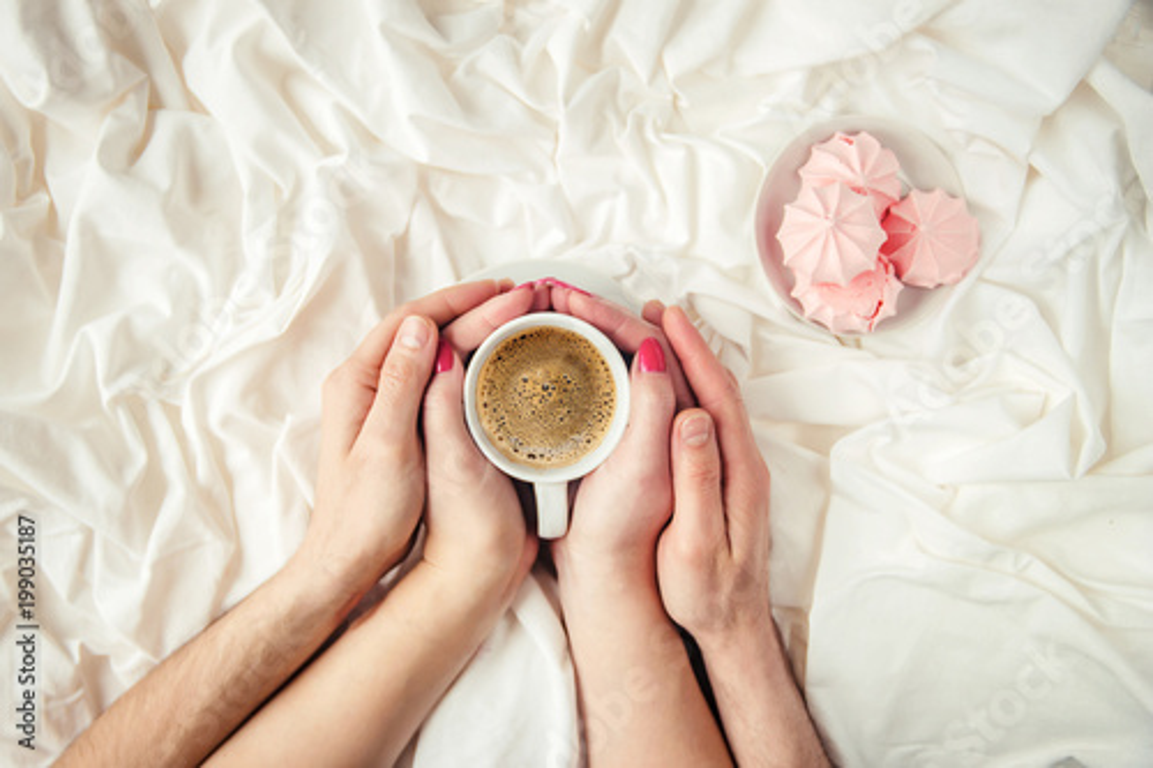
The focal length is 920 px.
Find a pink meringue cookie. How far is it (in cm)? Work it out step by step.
Pixel: (852, 300)
Opposite edges: (805, 310), (902, 289)
Apparent span = sqrt((902 - 805)^2 + (310 - 289)^2) = 99 px
Actual span: about 5.0 cm
Distance from the camera = focal length * actual span / apparent span = 920 * 5.0 / 99 = 46.5 cm
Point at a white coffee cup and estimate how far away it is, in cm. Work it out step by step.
Pixel: (549, 476)
Opposite edges: (547, 312), (552, 538)
Apparent span = sqrt((552 - 547)^2 + (538 - 312)^2) = 226 px
Actual span: about 10.7 cm
Distance from the camera = focal length * actual span / apparent span = 920 * 10.7 / 226 = 43.6 cm
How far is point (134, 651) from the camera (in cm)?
46.9
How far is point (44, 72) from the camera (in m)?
0.458
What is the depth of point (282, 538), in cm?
48.1
